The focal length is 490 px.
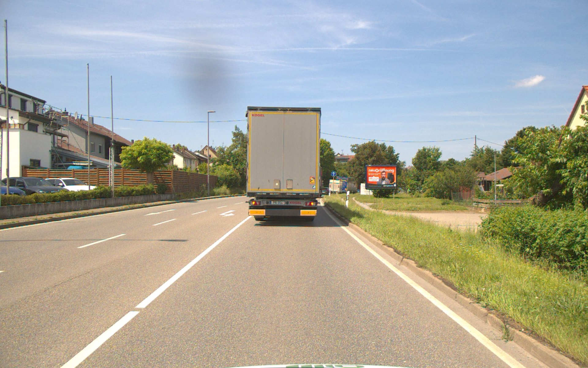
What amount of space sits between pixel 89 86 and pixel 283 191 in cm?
1500

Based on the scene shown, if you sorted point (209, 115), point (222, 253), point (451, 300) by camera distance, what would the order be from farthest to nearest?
point (209, 115), point (222, 253), point (451, 300)

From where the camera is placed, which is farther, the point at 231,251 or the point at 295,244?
the point at 295,244

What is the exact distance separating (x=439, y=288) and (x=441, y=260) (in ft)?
4.21

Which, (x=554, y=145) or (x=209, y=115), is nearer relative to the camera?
(x=554, y=145)

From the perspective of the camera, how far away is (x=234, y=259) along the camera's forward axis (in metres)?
9.85

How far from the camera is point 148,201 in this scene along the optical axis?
3300cm

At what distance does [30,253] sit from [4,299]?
14.8 ft

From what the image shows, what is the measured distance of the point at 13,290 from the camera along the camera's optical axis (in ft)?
22.5

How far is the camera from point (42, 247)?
37.3 feet

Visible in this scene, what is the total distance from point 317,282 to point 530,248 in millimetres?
6444

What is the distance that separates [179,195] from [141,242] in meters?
27.2

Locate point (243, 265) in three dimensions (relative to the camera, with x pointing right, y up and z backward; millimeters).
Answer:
(-1026, -1489, -9165)

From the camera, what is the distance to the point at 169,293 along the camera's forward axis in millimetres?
6886

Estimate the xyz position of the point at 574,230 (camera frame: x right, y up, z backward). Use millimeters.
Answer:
(5497, -932, -9854)

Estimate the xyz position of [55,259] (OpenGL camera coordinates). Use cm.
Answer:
(-470, -145, -954)

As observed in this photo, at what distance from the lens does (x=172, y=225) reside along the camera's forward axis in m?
17.2

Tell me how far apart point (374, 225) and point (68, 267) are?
30.5 ft

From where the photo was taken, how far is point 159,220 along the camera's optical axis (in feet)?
63.7

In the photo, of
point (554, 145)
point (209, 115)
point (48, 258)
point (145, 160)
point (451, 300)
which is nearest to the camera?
point (451, 300)

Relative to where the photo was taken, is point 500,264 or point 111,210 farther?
point 111,210

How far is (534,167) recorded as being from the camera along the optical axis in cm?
1476

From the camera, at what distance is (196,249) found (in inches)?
445
